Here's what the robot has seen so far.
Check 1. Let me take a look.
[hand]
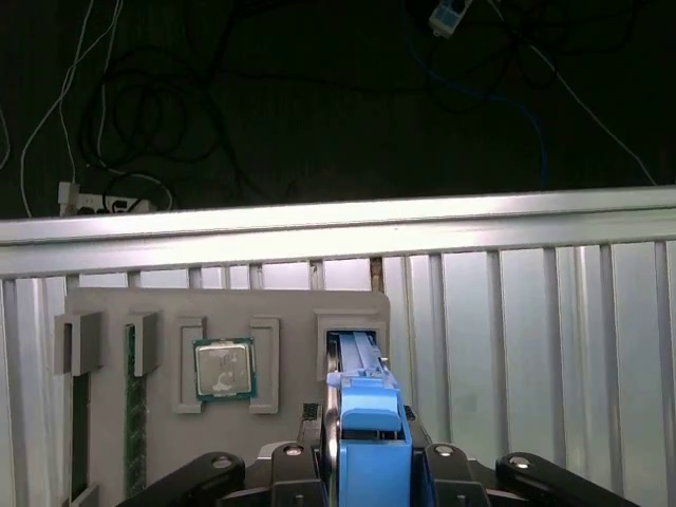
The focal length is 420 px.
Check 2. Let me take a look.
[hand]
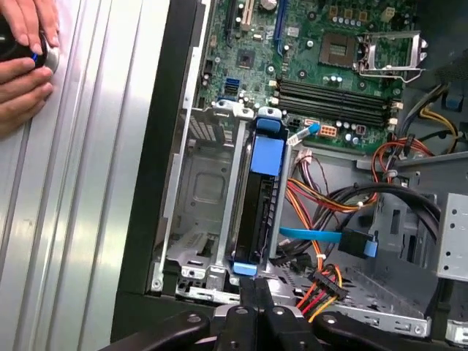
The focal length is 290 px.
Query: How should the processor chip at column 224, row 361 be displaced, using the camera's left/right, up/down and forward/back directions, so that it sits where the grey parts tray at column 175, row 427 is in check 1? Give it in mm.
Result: left 36 / down 46 / forward 12
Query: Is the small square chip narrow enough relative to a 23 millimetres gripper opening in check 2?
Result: no
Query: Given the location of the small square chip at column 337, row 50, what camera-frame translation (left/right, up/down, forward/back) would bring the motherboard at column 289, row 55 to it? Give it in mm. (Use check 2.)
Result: right 60 / up 6 / back 1
